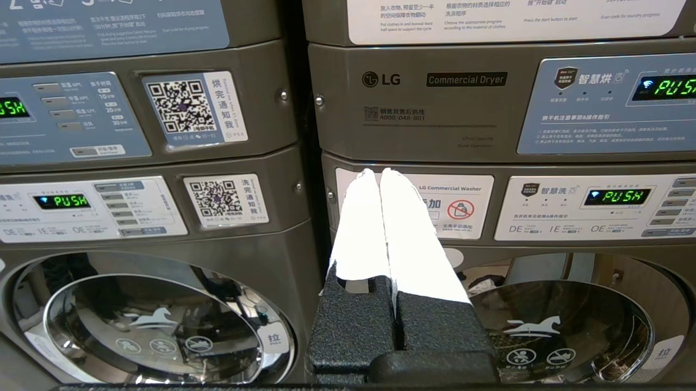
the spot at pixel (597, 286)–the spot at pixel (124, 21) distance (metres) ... 0.74
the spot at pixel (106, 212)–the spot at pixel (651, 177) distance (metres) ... 0.71
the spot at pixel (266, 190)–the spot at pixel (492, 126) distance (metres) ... 0.30
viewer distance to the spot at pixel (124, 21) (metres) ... 0.35
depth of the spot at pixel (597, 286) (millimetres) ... 572
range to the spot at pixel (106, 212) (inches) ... 20
